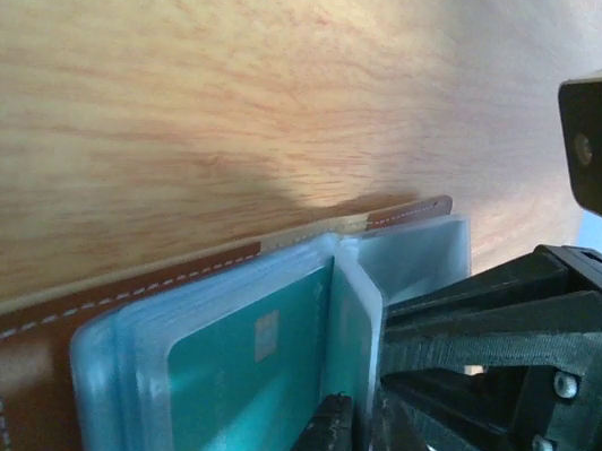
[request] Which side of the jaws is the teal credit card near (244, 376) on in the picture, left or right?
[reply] left
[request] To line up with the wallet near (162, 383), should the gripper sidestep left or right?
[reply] left
